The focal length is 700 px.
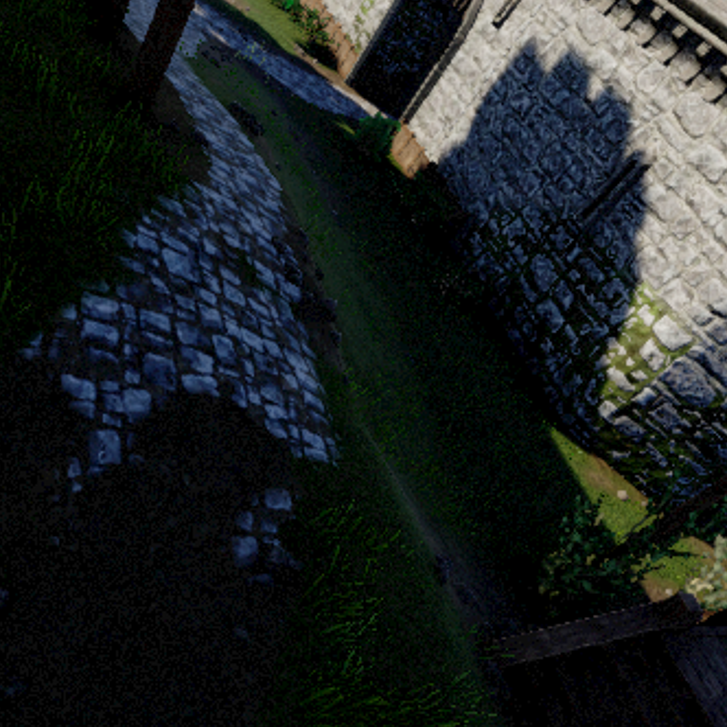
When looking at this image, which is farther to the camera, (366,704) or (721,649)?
(721,649)

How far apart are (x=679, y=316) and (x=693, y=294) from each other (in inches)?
21.7

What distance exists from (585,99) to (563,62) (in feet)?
5.71

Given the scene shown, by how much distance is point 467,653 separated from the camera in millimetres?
8335

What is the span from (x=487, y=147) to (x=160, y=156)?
56.9 feet

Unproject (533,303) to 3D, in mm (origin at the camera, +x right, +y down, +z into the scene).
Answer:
(4737, -1517, 22095)

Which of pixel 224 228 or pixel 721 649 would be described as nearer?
pixel 224 228

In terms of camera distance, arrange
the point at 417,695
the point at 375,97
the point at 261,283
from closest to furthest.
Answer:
the point at 417,695 → the point at 261,283 → the point at 375,97

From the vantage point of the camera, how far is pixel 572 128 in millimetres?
22660

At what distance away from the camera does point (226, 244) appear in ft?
30.3

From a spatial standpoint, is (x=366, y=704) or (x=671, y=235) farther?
(x=671, y=235)

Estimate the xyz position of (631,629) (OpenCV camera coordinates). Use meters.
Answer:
(3.58, 3.70, 9.76)

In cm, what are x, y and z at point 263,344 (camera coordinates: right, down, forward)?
(-124, -17, 840)

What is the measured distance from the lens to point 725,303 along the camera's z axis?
711 inches

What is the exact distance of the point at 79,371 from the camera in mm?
6237

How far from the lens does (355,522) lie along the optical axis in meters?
7.18

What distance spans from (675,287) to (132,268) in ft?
49.9

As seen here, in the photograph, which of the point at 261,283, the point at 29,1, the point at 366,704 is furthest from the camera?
the point at 29,1

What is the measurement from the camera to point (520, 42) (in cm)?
2515

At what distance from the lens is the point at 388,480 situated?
8.95m

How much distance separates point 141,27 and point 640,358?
597 inches

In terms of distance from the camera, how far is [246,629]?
19.1 feet

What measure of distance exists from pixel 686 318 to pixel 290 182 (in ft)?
32.8
